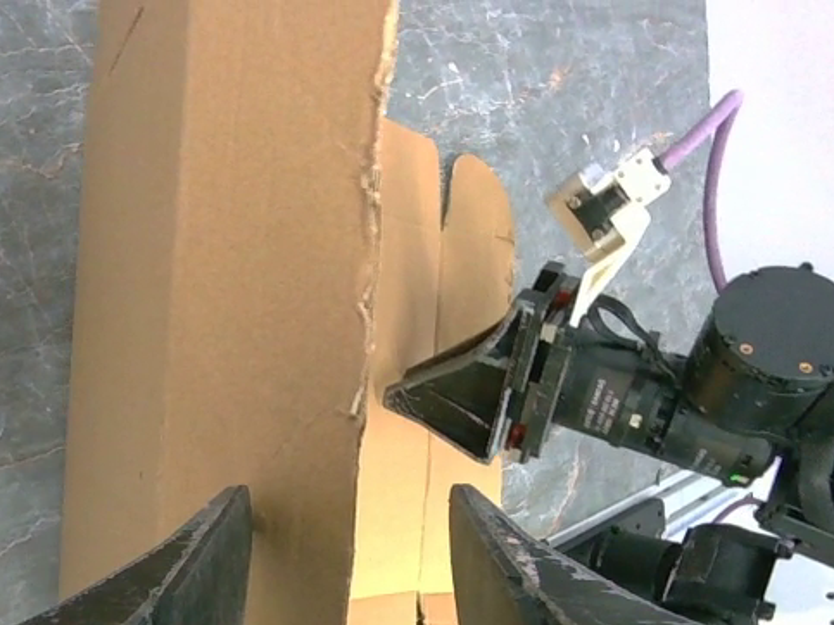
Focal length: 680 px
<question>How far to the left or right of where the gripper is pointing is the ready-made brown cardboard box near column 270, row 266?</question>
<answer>1.7 centimetres left.</answer>
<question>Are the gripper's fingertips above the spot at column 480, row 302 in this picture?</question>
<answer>No.</answer>
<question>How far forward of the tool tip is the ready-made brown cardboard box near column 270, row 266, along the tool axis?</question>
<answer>About 4.9 centimetres.</answer>
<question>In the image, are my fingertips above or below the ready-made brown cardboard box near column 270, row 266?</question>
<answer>Below.</answer>
